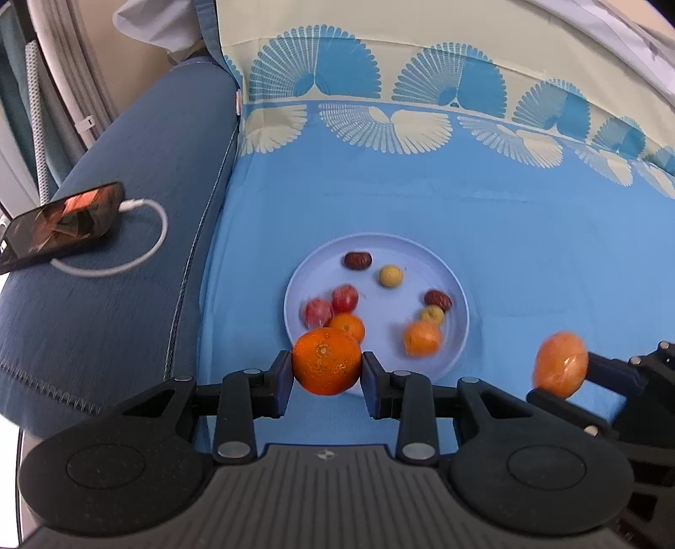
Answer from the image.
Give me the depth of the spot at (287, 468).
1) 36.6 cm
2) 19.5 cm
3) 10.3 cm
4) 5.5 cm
4

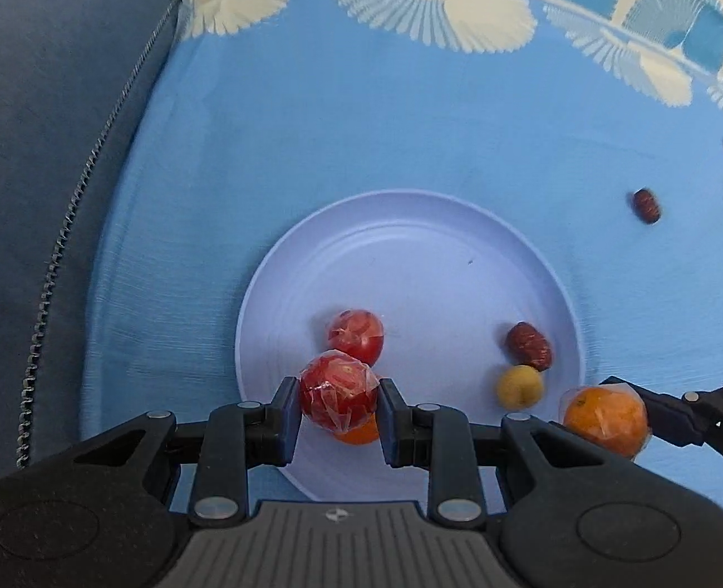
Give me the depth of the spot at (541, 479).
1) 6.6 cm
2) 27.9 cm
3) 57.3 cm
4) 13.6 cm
1

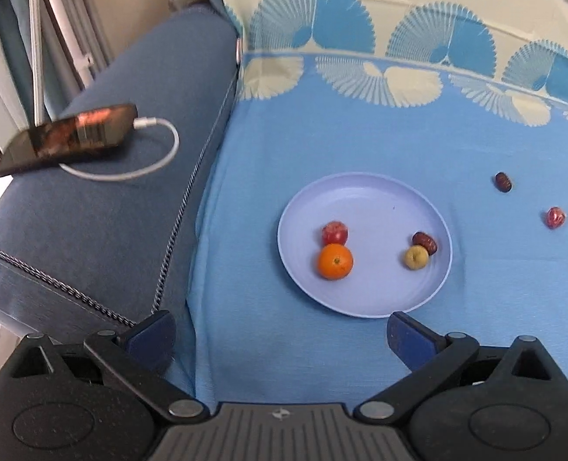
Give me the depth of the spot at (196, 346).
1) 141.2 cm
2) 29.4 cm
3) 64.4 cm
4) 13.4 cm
2

